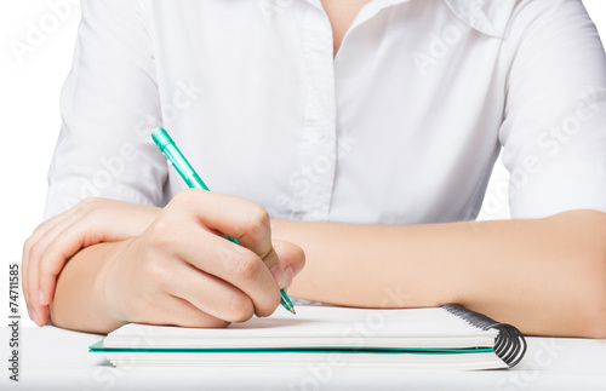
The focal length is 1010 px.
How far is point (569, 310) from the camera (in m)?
0.699
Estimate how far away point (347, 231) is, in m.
0.735
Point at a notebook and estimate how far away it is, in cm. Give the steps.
Pixel: (326, 340)
Edge pixels: (90, 348), (522, 337)
Size in the image = √((522 − 90)² + (348 − 337)²) = 432 px
True size ≈ 22.8 cm
Depth = focal length × true size / size in the image = 1010 × 22.8 / 432 = 53.3 cm
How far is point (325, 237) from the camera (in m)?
0.729
